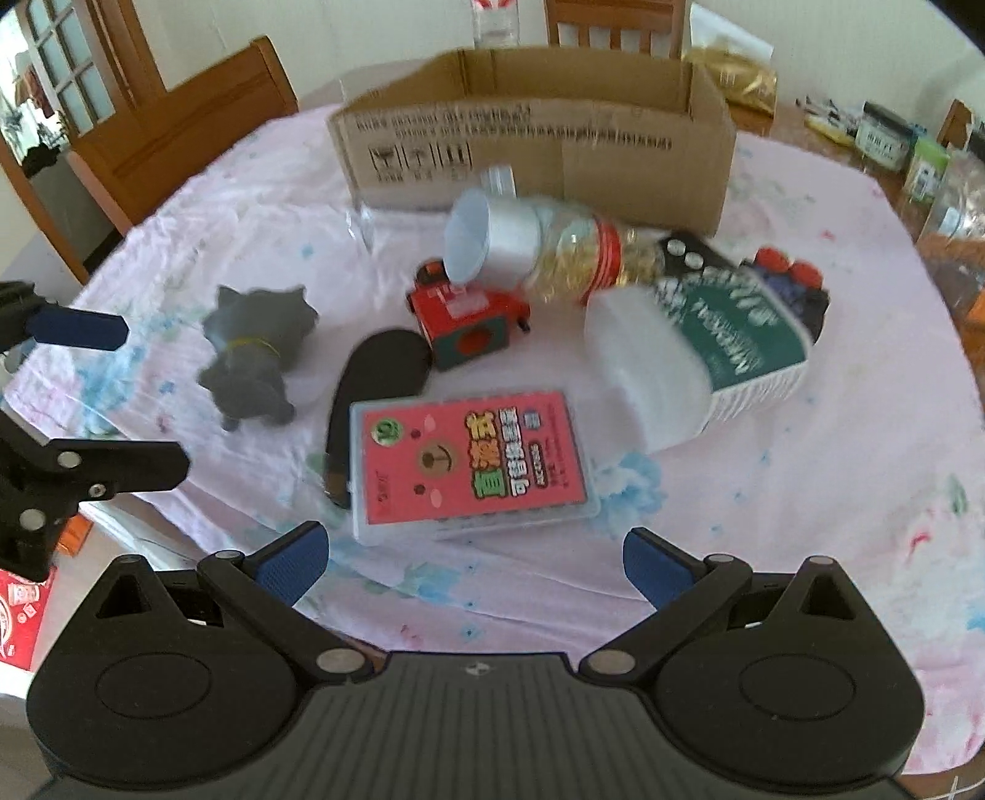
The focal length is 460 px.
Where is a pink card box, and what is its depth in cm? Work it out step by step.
Location: (471, 459)
Opposite edges: (353, 474), (580, 452)
Apparent size = sqrt((580 - 353)^2 + (474 - 452)^2) = 228 px
Real size: about 8.3 cm
Distance = focal length * real size / apparent size = 460 * 8.3 / 228 = 16.7 cm
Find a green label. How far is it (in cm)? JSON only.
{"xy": [695, 357], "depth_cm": 14.6}
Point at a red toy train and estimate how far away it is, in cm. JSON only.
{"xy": [471, 317], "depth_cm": 18.9}
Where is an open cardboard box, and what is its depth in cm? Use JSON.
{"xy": [535, 133], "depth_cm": 21.8}
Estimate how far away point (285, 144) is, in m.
0.42
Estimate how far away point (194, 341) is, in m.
0.25
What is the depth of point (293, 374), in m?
0.22
